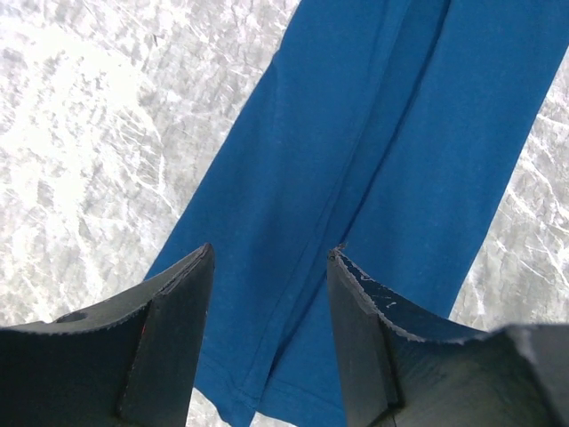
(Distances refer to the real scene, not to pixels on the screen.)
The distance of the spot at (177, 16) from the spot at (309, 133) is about six inches.
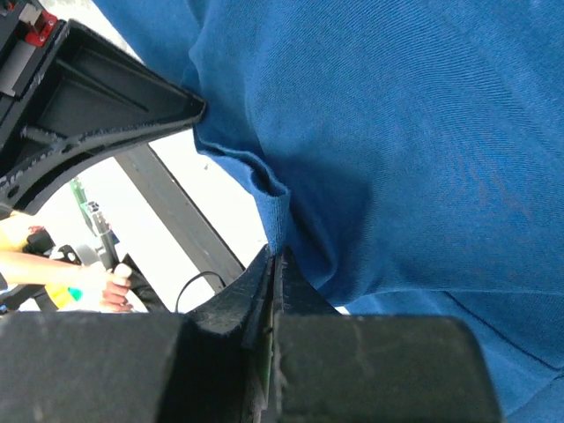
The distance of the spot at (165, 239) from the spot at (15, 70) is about thirteen inches.
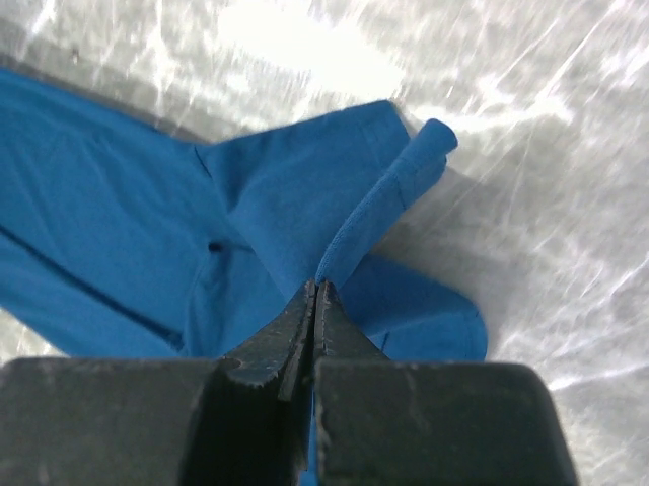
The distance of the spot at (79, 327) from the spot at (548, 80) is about eighteen inches.
